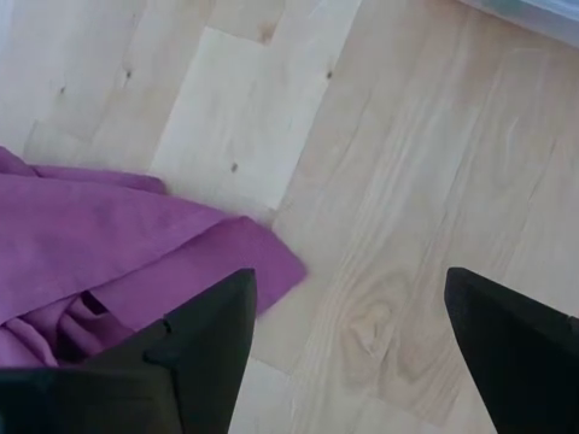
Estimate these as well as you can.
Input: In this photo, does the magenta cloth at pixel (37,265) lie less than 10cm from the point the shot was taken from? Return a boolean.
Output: false
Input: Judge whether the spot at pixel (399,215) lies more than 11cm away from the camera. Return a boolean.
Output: true
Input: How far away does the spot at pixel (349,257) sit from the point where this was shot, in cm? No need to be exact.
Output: 24cm
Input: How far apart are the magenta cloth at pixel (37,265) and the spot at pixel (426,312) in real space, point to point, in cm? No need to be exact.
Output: 23cm
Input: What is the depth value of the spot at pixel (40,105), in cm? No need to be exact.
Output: 29cm
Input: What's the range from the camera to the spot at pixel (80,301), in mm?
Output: 241mm
